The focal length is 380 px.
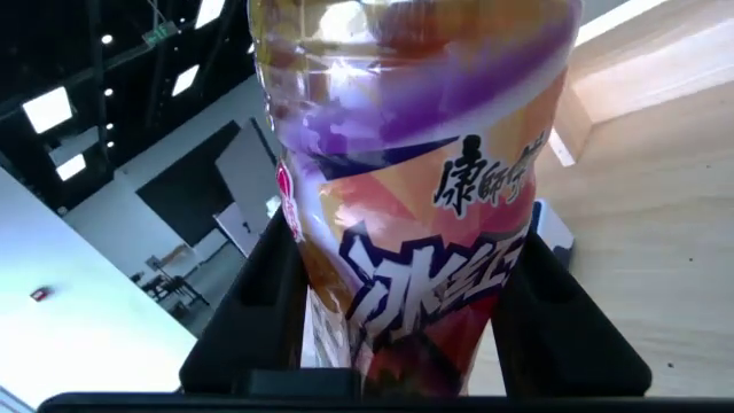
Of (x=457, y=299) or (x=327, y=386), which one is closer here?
(x=327, y=386)

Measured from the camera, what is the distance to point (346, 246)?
76 millimetres

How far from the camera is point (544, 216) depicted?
0.388m

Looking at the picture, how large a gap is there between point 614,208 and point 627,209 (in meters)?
0.017

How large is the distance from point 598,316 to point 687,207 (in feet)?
1.243

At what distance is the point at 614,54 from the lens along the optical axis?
1.596 ft

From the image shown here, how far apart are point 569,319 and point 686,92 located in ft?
1.852

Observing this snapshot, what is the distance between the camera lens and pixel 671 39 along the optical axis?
0.440 meters

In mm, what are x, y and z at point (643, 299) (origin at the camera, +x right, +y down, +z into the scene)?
(237, 75, 315)

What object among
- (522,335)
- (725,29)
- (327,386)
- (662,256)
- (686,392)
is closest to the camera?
(327,386)

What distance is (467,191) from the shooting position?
0.069 meters

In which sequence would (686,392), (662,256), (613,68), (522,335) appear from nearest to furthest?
1. (522,335)
2. (686,392)
3. (662,256)
4. (613,68)

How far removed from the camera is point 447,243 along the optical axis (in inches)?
2.91

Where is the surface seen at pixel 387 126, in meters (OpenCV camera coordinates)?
(0.004, -0.014, 0.062)

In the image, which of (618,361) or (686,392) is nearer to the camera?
(618,361)

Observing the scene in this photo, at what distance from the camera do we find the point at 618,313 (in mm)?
321

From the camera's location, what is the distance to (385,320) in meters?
0.084

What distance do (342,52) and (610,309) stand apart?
1.208 ft

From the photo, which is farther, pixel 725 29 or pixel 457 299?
pixel 725 29

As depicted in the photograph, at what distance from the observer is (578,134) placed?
1.790ft

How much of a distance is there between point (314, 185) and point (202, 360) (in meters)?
0.038

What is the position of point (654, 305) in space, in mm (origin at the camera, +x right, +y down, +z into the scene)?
(238, 78, 305)

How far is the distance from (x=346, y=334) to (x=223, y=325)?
30 millimetres
